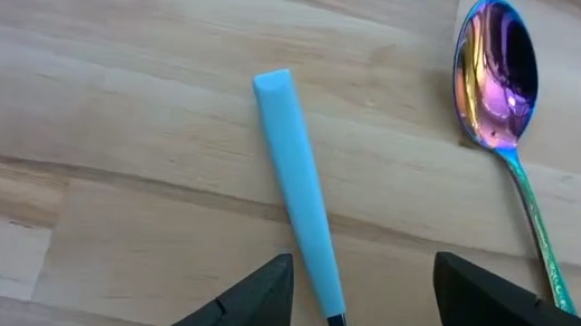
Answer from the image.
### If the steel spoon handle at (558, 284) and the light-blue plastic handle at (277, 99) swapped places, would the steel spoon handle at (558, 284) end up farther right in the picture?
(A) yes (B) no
B

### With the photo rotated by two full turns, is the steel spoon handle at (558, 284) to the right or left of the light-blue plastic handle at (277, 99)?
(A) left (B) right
B

